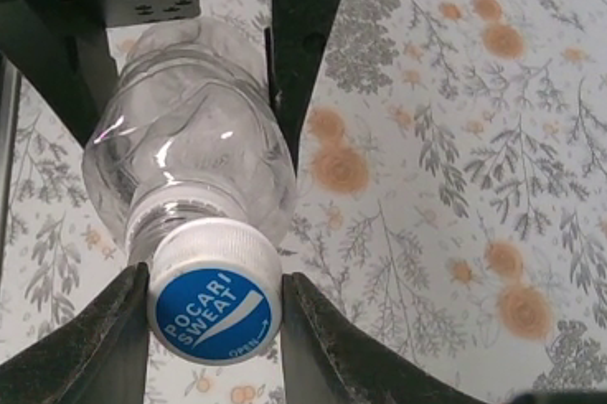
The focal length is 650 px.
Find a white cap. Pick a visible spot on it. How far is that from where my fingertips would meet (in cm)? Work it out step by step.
Where the fingertips would meet: pixel (214, 285), depth ≈ 14.9 cm
White cap: pixel (213, 307), depth ≈ 13.5 cm
Ahead = object depth - fingertip depth = 13.5 - 14.9 = -1.4 cm
Right of the fingertips ≈ 0.0 cm
Down from the fingertips ≈ 0.3 cm
Distance = sqrt(ahead^2 + right^2 + down^2) = sqrt((-1.4)^2 + 0.0^2 + 0.3^2) = 1.4 cm
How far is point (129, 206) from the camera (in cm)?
18.3
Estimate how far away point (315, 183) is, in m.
0.51
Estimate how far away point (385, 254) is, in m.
0.49
